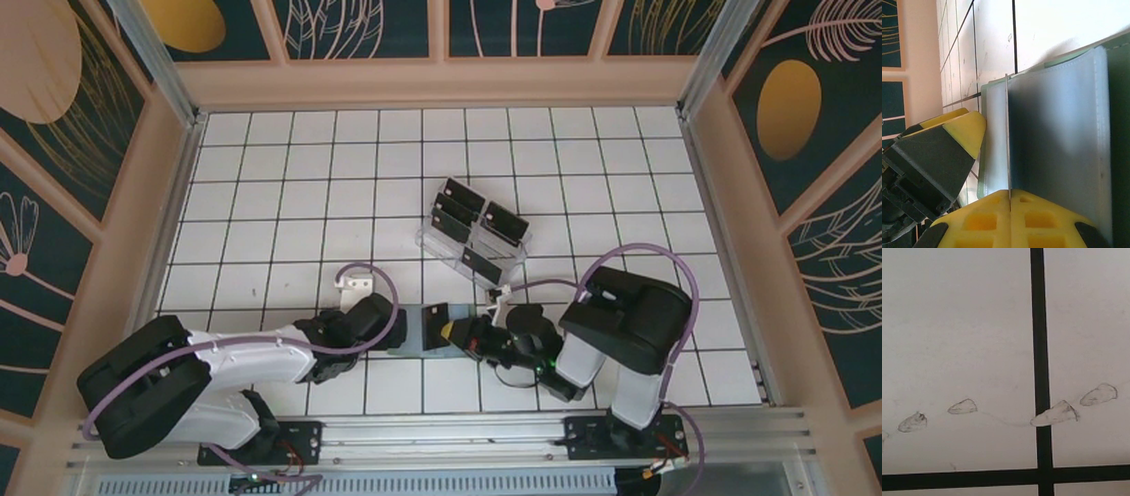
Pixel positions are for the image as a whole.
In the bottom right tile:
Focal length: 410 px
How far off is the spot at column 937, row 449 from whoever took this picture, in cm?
10.4 centimeters from the camera.
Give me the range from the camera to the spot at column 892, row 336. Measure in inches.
Roughly 4.5 inches from the viewpoint.
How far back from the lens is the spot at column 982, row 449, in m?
It's 0.103 meters away.
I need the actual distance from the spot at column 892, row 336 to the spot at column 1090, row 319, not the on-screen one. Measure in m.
Estimated: 0.054 meters.
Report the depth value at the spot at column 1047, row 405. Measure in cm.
That's 10.6 centimeters.
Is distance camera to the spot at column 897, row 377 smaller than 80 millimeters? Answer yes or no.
no
